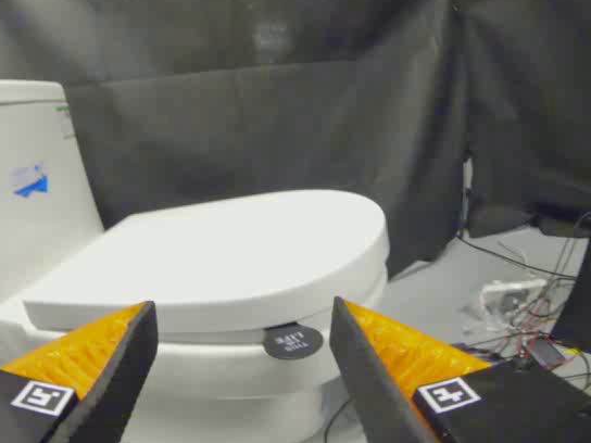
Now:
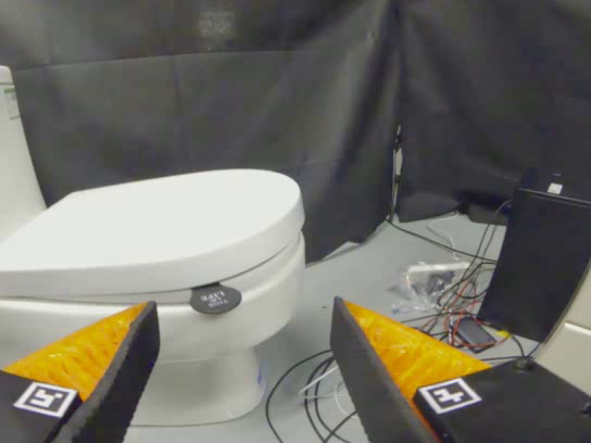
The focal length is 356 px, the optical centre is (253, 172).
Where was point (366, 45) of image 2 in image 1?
[431, 52]
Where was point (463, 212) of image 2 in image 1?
[535, 225]
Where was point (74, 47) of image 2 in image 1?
[129, 62]
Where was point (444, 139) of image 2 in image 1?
[514, 149]
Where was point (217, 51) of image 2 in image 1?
[277, 64]
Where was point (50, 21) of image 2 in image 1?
[101, 36]
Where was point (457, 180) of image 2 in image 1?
[530, 192]
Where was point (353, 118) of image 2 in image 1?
[423, 130]
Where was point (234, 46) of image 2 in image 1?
[293, 57]
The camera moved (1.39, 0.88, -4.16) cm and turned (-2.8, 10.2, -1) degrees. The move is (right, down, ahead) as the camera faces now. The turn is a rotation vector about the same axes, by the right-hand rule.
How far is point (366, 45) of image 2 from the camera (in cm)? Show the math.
Same point in image 1: (431, 52)
Lens distortion: too large to triangulate
Depth by eye ≈ 101.6 cm
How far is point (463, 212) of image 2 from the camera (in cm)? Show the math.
Same point in image 1: (535, 225)
Lens distortion: too large to triangulate
Depth by eye ≈ 126.7 cm
